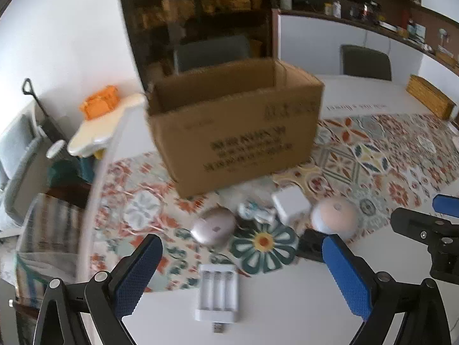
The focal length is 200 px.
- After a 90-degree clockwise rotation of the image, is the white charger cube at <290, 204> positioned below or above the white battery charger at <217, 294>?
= below
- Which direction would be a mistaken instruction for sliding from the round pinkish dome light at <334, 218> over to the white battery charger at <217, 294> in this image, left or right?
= right
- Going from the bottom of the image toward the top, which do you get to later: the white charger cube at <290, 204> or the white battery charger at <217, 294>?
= the white charger cube
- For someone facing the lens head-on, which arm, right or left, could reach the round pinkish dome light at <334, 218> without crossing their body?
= left
